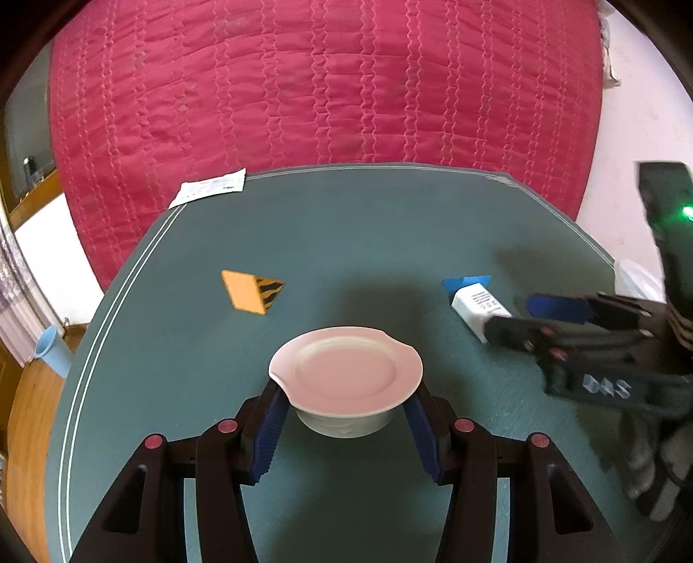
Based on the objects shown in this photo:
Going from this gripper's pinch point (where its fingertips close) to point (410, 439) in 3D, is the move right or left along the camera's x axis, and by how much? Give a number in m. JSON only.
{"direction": "right", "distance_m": 0.036}

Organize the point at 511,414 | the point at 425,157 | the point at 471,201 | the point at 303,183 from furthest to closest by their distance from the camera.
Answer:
the point at 425,157, the point at 303,183, the point at 471,201, the point at 511,414

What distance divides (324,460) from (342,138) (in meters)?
0.571

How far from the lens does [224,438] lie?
0.067 meters

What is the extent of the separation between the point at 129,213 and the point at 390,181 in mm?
622

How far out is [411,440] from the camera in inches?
5.39

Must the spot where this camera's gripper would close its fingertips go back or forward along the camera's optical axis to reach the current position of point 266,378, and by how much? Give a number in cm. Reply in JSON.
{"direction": "forward", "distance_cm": 3.6}

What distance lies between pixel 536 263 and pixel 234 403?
34.3 centimetres

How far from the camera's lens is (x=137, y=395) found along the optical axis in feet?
0.482

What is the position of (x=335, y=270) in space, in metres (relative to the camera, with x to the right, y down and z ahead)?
(-0.012, -0.032, 0.247)

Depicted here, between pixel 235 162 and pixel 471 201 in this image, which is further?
pixel 235 162

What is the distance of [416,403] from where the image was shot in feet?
0.291

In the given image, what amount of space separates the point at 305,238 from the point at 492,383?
0.232 meters

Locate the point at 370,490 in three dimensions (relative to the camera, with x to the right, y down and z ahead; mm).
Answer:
(12, 98, 117)

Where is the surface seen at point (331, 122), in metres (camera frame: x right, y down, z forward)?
(-0.035, -0.382, 0.465)

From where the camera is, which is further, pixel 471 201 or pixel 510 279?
pixel 471 201

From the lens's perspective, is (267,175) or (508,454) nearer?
(508,454)

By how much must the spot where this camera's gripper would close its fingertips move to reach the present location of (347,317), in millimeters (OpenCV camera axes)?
(-1, -25, 75)

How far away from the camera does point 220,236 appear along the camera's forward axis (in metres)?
0.299

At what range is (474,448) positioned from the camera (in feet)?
0.206

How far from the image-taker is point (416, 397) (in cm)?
9.2

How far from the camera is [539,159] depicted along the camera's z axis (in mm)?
561

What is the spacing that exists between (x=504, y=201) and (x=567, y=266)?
196mm

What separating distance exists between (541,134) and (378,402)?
0.872 meters

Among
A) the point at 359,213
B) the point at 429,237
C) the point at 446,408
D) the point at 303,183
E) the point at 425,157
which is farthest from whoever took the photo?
the point at 425,157

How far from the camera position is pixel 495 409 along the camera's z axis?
0.146 m

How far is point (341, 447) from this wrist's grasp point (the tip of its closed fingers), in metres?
0.045
